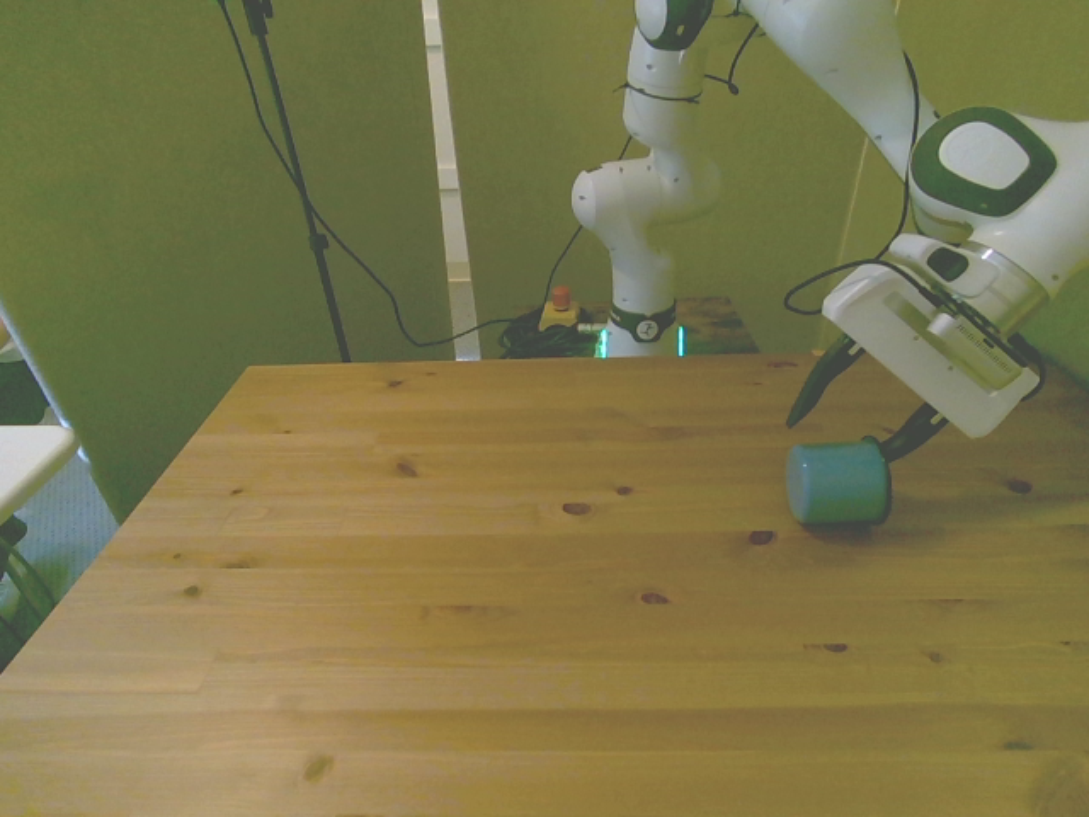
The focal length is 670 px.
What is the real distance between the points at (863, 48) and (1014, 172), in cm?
21.8
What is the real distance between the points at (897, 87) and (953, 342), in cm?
29.6
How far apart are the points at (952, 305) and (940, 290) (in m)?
0.024
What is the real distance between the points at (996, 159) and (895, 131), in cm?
17.8
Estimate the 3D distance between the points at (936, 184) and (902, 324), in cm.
12.3
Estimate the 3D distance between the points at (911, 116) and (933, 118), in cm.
2.1
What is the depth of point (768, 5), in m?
0.693
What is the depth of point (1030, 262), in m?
0.553
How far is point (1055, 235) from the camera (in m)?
0.546
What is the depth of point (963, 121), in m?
0.576
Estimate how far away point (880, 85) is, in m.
0.706
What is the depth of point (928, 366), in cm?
61.2
